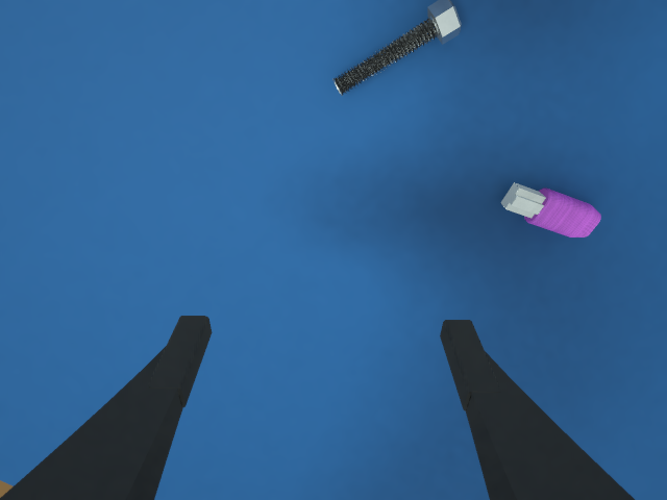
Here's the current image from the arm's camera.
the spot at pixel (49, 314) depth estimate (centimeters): 23.4
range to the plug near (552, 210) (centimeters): 18.7
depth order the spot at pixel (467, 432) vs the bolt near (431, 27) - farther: spot at pixel (467, 432)
